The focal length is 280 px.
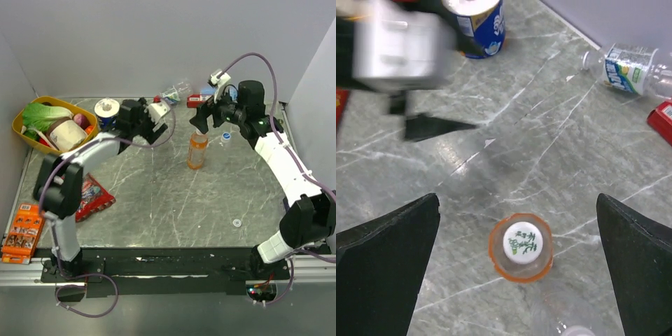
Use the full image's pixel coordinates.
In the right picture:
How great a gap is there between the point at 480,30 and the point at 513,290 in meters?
0.422

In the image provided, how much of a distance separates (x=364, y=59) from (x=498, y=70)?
37.7 centimetres

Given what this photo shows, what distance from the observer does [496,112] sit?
1.621 feet

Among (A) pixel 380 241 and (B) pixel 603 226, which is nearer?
(A) pixel 380 241

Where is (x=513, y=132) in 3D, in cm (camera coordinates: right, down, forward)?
(1.7, -6.1, 47.9)

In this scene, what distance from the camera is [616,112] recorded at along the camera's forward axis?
476 millimetres

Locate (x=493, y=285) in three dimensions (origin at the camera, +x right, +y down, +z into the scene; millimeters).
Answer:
(-14, 170, 400)

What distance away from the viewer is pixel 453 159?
47.0 centimetres

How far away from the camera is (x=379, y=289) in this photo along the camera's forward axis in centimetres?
9.5

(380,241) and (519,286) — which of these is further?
(519,286)

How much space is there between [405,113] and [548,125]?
0.270 m

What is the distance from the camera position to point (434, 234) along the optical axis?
0.475 feet

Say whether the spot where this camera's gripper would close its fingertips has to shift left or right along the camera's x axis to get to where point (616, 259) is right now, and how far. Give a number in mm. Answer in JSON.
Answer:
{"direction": "right", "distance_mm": 41}

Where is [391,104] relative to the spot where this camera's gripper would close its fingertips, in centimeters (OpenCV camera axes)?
(-11.6, -7.9, 12.6)

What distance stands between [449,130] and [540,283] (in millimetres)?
254

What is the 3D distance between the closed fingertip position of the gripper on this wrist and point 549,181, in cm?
30.3

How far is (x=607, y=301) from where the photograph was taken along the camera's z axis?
1.246 ft

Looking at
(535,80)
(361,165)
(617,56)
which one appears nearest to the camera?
(617,56)

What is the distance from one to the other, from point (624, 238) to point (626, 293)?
2.1cm

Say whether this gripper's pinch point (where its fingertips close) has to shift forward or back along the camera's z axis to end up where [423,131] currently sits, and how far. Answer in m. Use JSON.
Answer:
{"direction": "forward", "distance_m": 0.104}

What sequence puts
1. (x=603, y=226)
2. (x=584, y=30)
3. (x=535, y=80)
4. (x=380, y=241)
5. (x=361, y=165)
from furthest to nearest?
(x=584, y=30) → (x=535, y=80) → (x=361, y=165) → (x=603, y=226) → (x=380, y=241)

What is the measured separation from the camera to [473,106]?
502mm

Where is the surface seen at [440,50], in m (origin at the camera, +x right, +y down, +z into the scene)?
(-0.042, -0.077, 0.184)

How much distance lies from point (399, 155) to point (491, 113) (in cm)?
17.3

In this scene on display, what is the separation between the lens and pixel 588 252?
403 millimetres

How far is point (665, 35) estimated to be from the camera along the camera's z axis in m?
0.414

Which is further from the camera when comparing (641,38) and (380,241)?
(641,38)
